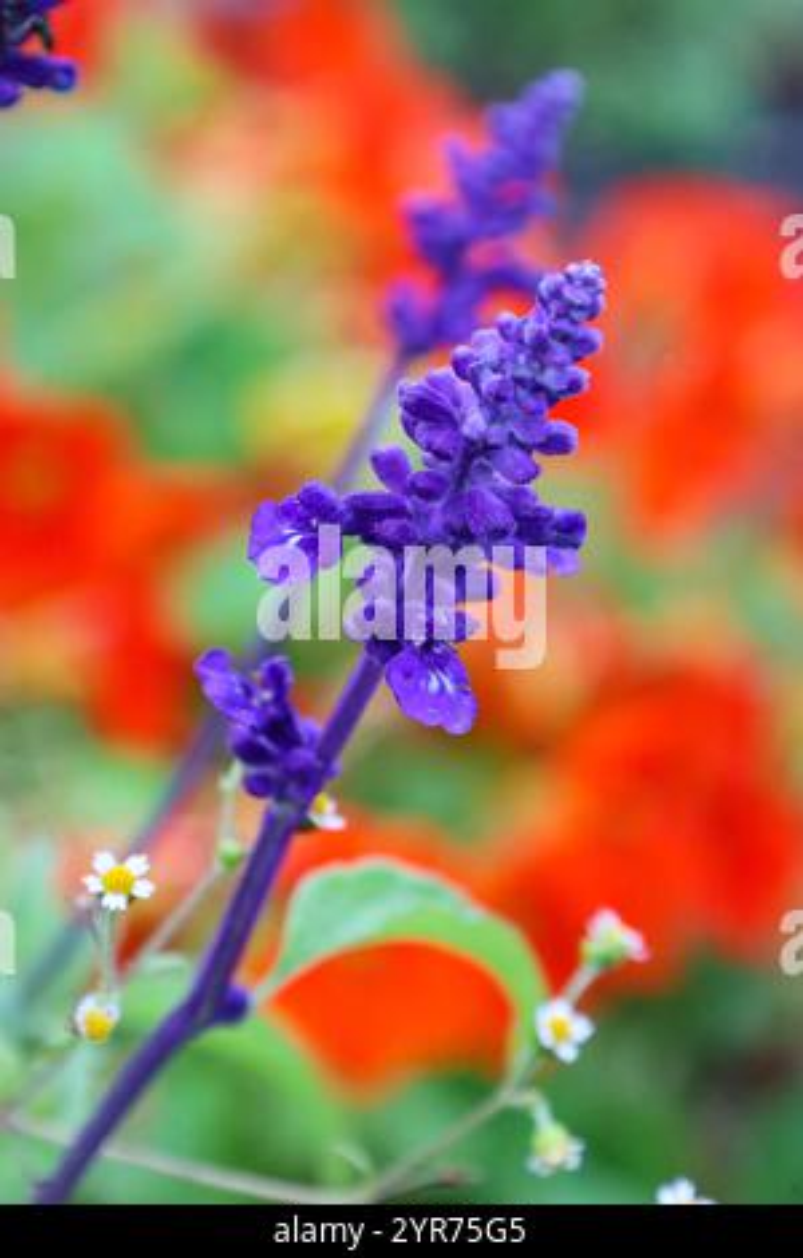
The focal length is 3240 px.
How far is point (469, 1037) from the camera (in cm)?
71.9
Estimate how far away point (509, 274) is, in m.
0.525
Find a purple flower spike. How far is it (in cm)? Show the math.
Position in the image: (483, 218)
Opposite edges: (410, 354), (563, 70)
Size in the image = sqrt((563 - 410)^2 + (354 - 70)^2) = 323 px
Real size: about 5.2 cm
Distance from the camera = focal length * real size / size in the image = 3240 * 5.2 / 323 = 52.2 cm
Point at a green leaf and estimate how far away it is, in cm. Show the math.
Position in the image: (408, 919)
Opposite edges: (293, 897), (536, 964)
Size in the image = sqrt((536 - 293)^2 + (964 - 897)^2) = 252 px
Real size: about 3.5 cm
Distance from the camera = focal length * real size / size in the image = 3240 * 3.5 / 252 = 45.0 cm
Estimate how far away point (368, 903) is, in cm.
45.1
